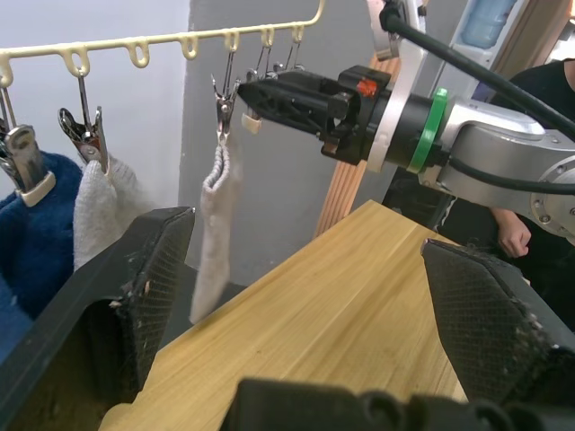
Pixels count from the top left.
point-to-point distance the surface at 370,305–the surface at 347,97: 0.279 m
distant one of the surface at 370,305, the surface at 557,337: The surface at 370,305
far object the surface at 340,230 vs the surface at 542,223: The surface at 340,230
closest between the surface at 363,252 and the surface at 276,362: The surface at 276,362
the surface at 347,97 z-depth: 0.219 m
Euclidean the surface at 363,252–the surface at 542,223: 0.303 m
